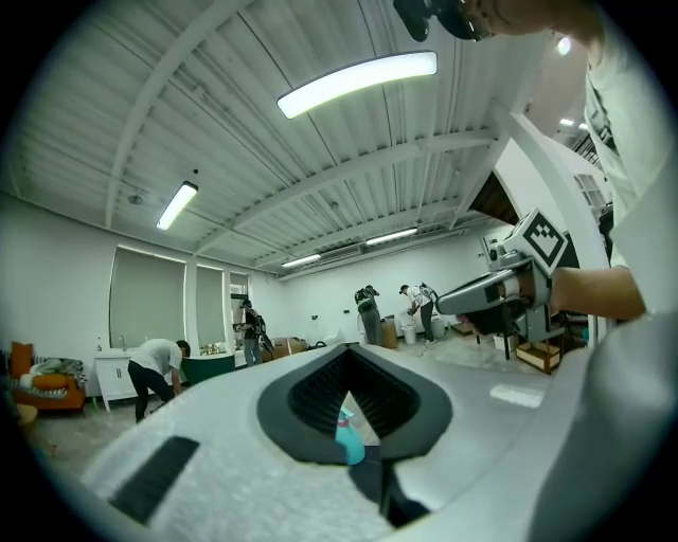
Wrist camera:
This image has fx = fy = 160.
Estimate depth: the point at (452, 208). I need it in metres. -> 2.847 m
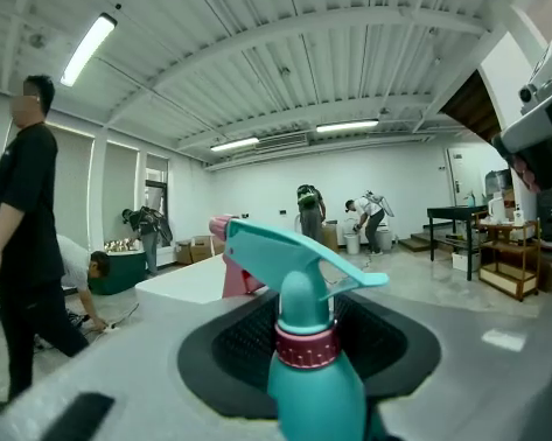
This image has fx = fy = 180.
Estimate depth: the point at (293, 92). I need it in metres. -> 2.412 m
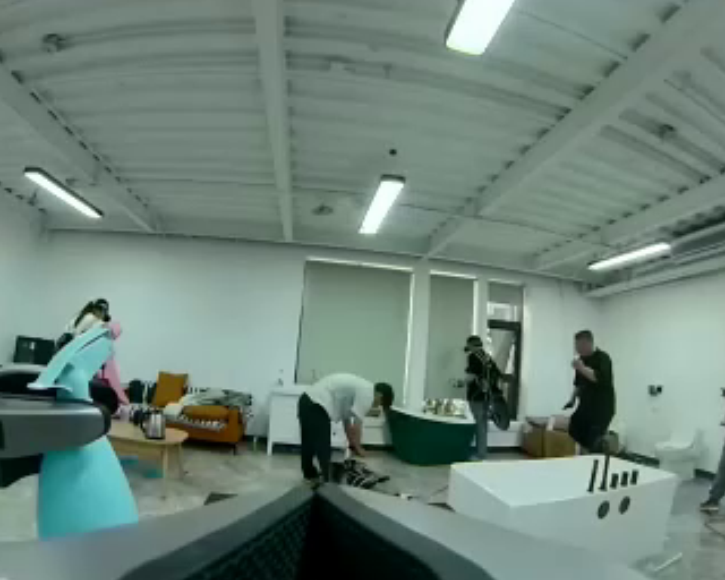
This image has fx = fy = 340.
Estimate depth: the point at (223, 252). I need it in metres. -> 4.489 m
